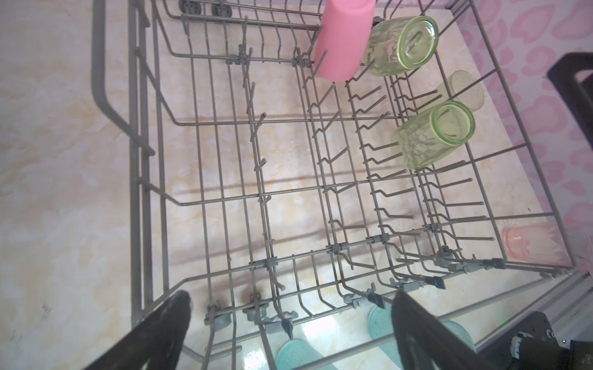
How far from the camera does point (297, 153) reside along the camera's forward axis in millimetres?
359

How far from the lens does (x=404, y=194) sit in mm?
402

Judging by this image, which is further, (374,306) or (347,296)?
(374,306)

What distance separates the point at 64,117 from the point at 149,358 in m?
0.374

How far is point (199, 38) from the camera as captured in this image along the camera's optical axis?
1.170 feet

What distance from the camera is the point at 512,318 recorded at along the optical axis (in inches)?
15.94

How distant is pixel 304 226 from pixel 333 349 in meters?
0.175

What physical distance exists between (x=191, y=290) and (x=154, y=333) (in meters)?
0.241

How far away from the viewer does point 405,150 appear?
35.0cm

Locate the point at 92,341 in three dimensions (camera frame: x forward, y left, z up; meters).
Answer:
(0.244, 0.232, -0.173)

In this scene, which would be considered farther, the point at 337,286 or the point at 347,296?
the point at 337,286

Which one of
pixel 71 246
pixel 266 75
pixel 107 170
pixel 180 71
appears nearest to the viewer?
pixel 71 246

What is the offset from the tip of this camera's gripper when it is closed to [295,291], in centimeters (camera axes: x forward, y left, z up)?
(19.4, -1.0, -8.8)

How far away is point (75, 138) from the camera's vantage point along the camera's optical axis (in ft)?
0.939

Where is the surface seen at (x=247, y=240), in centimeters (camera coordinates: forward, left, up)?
(30.9, 6.1, -7.8)

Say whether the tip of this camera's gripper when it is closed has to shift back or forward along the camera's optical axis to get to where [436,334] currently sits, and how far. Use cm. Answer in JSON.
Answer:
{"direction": "back", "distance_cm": 2.7}

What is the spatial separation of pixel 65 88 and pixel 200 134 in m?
0.195

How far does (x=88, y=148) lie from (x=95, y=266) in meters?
0.150

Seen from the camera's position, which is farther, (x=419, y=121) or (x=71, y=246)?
(x=419, y=121)

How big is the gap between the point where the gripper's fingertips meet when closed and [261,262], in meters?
0.189

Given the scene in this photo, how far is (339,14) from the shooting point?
0.866 feet

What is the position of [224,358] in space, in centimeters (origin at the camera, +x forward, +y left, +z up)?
(27.3, 8.4, -21.4)

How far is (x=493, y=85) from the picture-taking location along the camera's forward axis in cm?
59.3

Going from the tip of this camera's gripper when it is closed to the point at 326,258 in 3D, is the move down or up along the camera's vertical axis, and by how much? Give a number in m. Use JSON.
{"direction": "down", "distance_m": 0.061}

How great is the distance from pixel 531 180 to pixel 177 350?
31.44 inches

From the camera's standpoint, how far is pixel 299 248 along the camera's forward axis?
1.074 ft

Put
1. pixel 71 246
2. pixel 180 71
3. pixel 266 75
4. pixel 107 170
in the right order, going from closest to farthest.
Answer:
pixel 71 246
pixel 107 170
pixel 180 71
pixel 266 75
